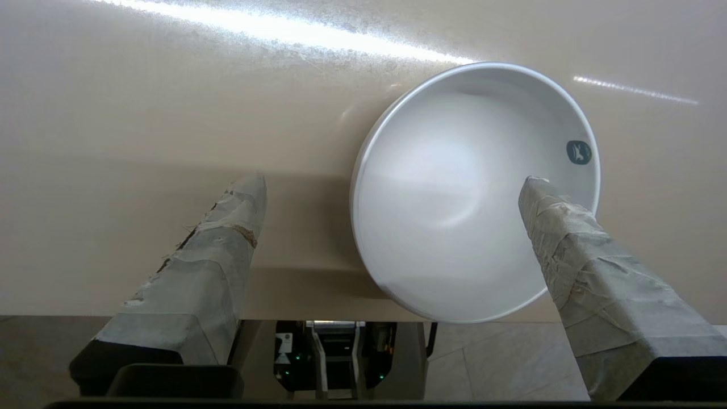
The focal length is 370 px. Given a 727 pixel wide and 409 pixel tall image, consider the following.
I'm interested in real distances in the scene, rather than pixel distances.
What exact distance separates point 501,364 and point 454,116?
1.55 meters

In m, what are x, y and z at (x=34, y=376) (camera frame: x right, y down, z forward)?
(-0.990, 0.503, 1.101)

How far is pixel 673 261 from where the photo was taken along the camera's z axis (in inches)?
11.03

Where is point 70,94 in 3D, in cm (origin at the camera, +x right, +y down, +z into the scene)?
(-14.2, -5.5, 17.6)

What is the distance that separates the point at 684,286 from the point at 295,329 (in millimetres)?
879

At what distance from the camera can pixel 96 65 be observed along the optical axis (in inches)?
6.92

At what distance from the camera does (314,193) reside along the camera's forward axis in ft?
0.69

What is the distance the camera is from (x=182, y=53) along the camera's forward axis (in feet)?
0.60

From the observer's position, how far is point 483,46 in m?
0.21

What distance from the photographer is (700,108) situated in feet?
0.82

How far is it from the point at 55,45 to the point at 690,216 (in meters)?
0.41

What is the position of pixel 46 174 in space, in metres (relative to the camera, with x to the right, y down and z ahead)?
(-0.158, -0.018, 0.182)

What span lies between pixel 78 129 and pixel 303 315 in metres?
0.15

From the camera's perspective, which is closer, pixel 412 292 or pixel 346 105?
pixel 412 292

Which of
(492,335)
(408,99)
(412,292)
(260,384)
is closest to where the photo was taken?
(408,99)

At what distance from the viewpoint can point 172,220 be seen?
0.655 ft

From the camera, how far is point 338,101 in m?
0.20

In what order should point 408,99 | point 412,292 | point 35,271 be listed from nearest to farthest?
point 408,99 → point 412,292 → point 35,271

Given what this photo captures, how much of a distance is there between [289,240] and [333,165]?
50 mm

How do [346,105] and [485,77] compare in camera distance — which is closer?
[485,77]

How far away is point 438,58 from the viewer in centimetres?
20.7

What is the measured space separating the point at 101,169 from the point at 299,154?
100 millimetres

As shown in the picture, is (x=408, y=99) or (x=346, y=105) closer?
(x=408, y=99)
